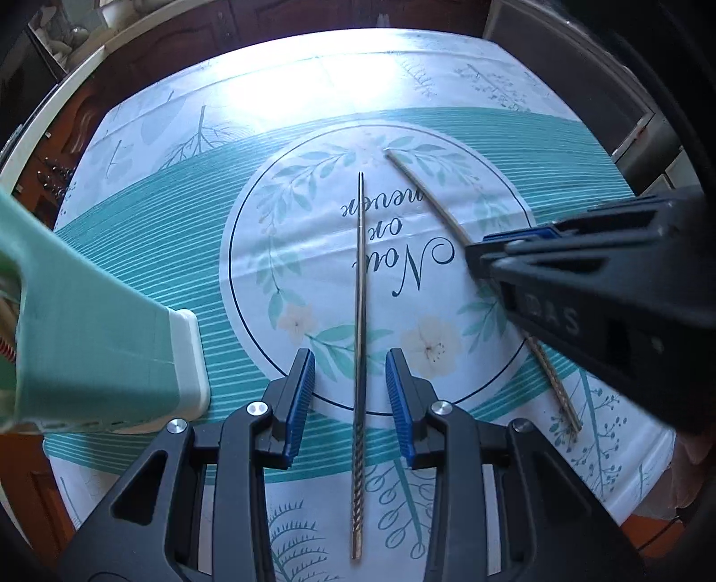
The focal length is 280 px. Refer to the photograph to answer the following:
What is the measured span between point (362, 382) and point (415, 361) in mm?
27

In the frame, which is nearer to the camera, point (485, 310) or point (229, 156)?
point (485, 310)

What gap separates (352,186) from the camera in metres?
0.162

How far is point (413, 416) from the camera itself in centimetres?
7.7

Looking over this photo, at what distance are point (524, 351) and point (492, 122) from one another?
191 millimetres

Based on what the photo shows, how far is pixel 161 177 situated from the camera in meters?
0.171

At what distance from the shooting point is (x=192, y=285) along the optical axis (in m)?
0.141

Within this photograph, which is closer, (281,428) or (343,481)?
(281,428)

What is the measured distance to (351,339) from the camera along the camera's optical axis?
0.132m

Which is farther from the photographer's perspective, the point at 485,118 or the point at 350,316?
the point at 485,118

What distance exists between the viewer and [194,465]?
61 mm

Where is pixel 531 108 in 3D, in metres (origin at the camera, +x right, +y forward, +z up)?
(0.195, 0.207, 0.189)

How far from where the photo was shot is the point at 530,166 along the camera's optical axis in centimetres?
17.3

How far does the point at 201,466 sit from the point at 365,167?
177 mm

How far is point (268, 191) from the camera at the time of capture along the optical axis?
16.1 centimetres

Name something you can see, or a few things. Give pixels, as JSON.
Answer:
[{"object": "mint utensil holder", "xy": [90, 344]}]

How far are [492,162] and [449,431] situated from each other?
0.601 ft

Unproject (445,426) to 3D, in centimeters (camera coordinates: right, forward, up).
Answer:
(2.8, 7.2, -4.3)
